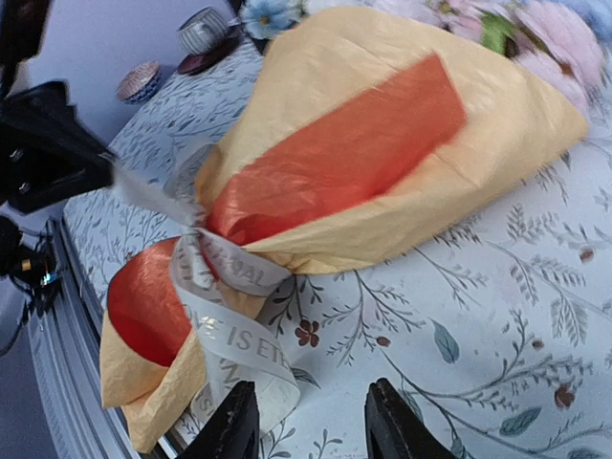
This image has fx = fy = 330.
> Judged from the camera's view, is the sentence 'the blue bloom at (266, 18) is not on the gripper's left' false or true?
false
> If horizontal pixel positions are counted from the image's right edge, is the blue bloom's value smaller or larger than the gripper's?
larger
